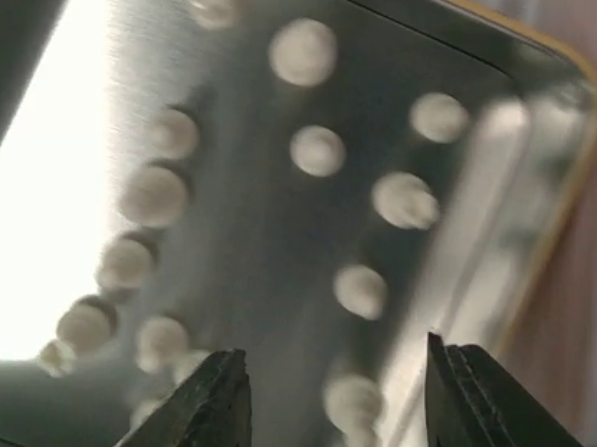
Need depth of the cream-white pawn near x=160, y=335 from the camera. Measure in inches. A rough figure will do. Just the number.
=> 8
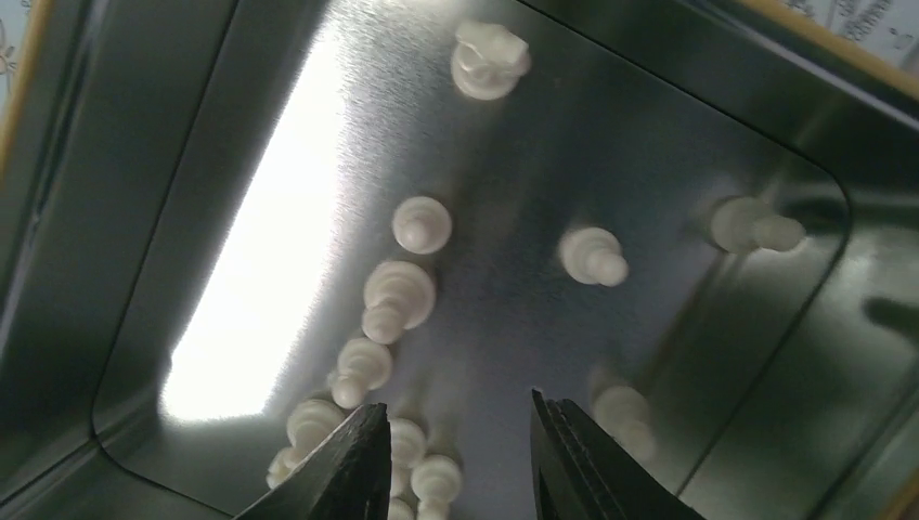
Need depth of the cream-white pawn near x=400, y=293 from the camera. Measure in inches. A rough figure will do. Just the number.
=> 5
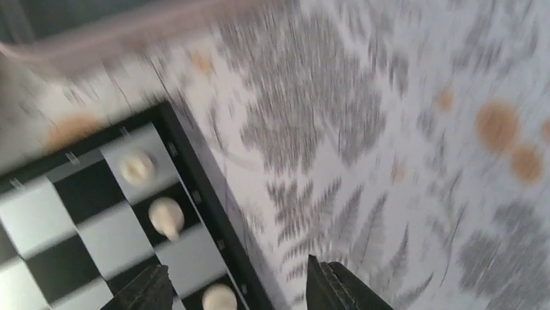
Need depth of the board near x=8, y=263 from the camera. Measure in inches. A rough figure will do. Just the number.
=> 8
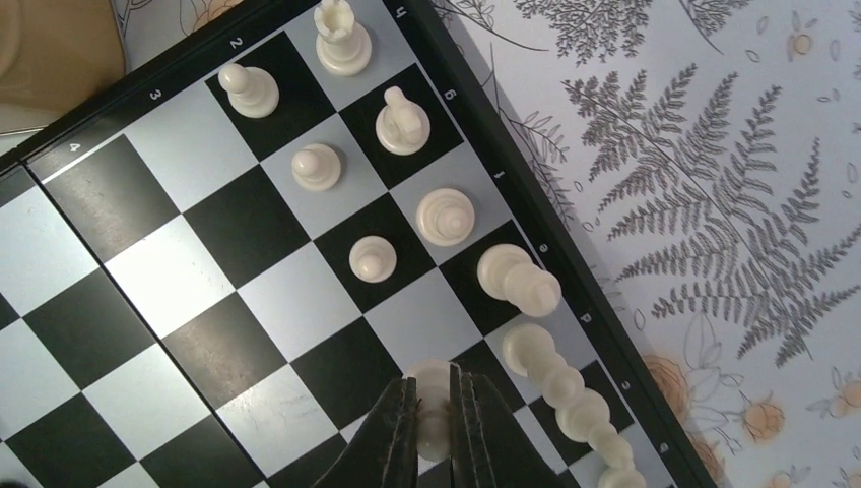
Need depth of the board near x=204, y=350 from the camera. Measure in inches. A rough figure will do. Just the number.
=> 6
